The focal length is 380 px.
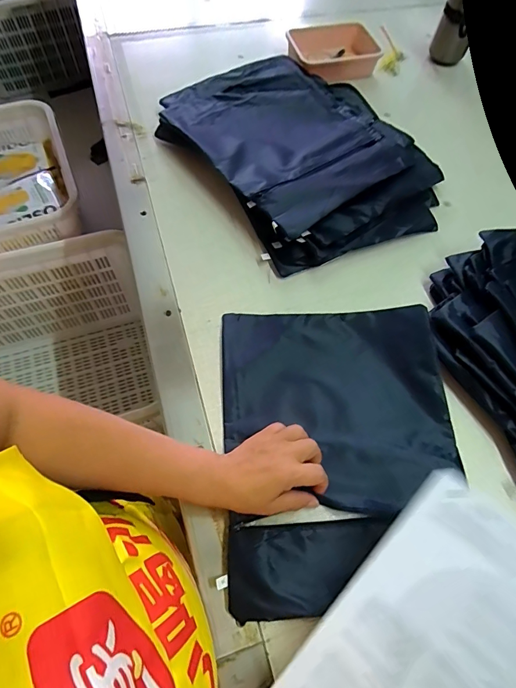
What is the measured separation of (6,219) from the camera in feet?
3.855

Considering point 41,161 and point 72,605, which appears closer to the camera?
point 72,605

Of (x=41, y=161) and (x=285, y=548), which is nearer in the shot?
(x=285, y=548)

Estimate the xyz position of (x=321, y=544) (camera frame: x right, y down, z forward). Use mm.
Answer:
(67, 212, 405)

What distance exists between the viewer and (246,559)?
390 mm

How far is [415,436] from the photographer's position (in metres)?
0.455

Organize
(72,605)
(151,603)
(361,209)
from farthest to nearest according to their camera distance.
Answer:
(361,209) → (151,603) → (72,605)

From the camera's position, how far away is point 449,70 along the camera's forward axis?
2.696 feet

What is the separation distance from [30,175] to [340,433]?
1340 mm

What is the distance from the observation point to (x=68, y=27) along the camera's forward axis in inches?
67.08

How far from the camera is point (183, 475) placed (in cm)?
36.1

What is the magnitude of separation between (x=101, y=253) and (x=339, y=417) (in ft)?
3.076

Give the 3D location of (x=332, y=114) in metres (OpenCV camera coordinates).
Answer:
(0.133, -0.409, 0.681)

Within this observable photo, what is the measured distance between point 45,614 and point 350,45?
3.262 ft

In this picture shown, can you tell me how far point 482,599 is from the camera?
1.006 feet

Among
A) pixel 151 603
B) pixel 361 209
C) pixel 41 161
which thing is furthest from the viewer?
pixel 41 161

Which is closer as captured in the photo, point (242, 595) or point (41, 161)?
point (242, 595)

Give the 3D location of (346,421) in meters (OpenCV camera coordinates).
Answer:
(0.107, 0.094, 0.464)

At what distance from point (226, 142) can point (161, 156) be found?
0.396 ft

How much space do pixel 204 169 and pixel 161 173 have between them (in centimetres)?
7.7

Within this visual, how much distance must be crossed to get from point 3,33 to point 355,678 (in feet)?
7.569

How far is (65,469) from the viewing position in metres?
0.306

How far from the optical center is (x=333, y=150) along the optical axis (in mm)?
617
